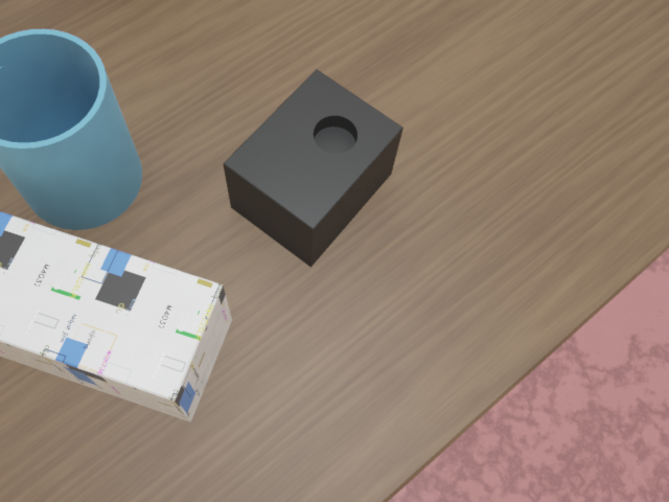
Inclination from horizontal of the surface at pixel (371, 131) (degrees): 0
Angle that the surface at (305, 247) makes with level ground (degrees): 90
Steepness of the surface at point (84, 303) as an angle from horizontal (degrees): 0
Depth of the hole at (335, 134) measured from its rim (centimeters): 1
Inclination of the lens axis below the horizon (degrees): 67
